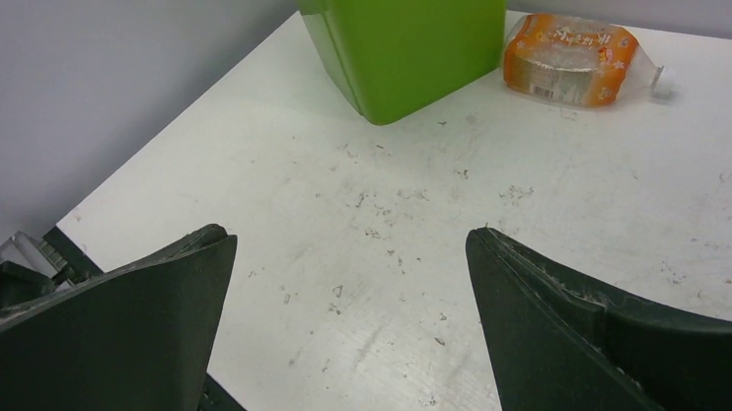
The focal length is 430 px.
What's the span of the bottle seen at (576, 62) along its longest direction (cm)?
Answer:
~21.7 cm.
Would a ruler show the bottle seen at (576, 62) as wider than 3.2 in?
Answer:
Yes.
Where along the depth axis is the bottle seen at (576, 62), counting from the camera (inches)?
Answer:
~20.3 in.
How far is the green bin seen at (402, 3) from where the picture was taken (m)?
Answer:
~0.487 m.
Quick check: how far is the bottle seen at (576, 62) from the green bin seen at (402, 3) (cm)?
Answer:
~22.5 cm.
